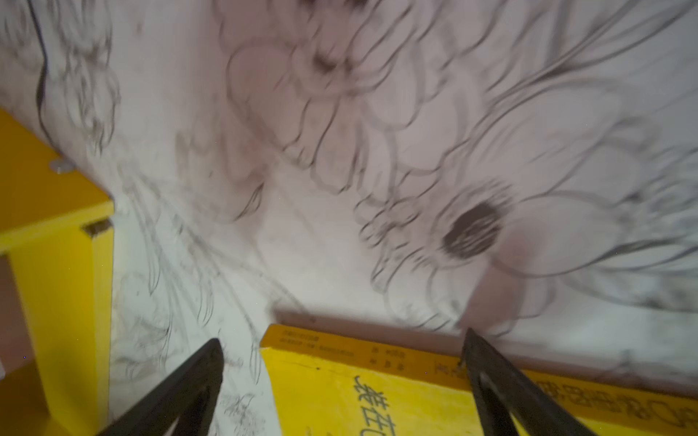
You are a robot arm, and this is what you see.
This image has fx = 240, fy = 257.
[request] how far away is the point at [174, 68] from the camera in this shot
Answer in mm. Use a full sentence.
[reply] In this image, the depth of the point at [174, 68] is roughly 106 mm.
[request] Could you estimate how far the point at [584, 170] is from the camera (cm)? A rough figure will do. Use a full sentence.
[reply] The distance between the lens and the point at [584, 170] is 7 cm.
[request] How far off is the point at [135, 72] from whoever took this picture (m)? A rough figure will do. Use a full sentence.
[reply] The point at [135, 72] has a depth from the camera of 0.11 m.
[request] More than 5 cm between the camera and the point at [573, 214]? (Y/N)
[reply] Y.
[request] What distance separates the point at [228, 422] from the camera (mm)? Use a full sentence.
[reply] Measured from the camera, the point at [228, 422] is 206 mm away.
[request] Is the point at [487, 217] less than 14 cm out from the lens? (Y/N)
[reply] Y.
